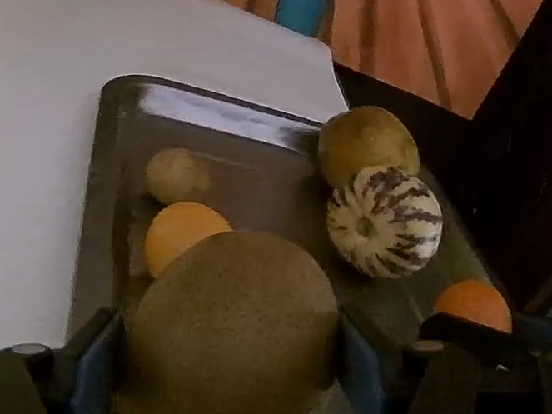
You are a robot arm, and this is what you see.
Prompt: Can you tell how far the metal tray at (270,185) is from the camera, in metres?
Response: approx. 0.318 metres

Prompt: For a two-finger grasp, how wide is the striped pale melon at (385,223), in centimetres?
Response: approx. 4.8 centimetres

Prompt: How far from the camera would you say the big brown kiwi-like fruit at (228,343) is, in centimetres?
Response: approx. 13.0 centimetres

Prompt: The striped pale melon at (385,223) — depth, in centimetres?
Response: approx. 25.5 centimetres

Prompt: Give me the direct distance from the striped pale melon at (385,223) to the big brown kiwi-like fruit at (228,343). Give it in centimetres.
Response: approx. 14.3 centimetres

